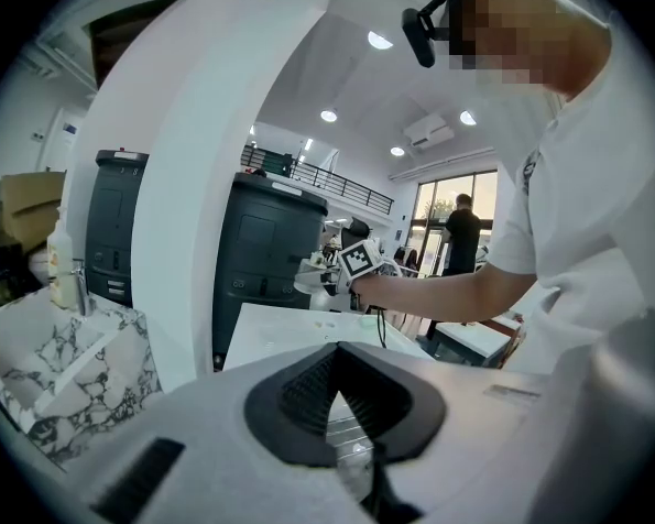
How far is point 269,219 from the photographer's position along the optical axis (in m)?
0.721

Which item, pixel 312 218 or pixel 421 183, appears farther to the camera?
pixel 421 183

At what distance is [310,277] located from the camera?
14.52 inches

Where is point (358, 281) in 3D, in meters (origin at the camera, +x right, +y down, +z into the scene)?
(0.066, 0.041, 0.350)

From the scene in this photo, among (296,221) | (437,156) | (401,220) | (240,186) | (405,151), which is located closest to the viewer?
(240,186)

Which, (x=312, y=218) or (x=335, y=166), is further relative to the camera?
(x=335, y=166)

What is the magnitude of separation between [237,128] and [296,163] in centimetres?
590.3

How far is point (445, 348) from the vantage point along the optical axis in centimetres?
94.7

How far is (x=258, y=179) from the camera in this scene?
0.620 meters

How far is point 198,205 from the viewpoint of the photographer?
14.39 inches

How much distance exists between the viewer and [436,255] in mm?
5128

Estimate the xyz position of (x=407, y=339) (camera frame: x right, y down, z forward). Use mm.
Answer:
(366, 355, 671)

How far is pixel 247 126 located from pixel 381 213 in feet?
22.625

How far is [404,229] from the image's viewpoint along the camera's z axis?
248.74 inches

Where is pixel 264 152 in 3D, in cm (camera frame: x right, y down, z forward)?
(-218.8, -381.7, 499.7)

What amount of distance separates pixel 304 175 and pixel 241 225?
18.860ft

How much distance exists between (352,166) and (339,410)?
683.4cm

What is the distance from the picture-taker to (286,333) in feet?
1.845

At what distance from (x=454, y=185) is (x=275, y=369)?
6.996 m

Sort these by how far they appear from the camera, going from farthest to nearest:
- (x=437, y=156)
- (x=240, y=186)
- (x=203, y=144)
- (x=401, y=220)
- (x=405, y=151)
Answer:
(x=401, y=220) → (x=405, y=151) → (x=437, y=156) → (x=240, y=186) → (x=203, y=144)

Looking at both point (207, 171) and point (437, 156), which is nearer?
point (207, 171)

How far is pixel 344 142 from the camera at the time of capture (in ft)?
17.596

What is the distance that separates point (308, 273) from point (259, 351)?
280 millimetres
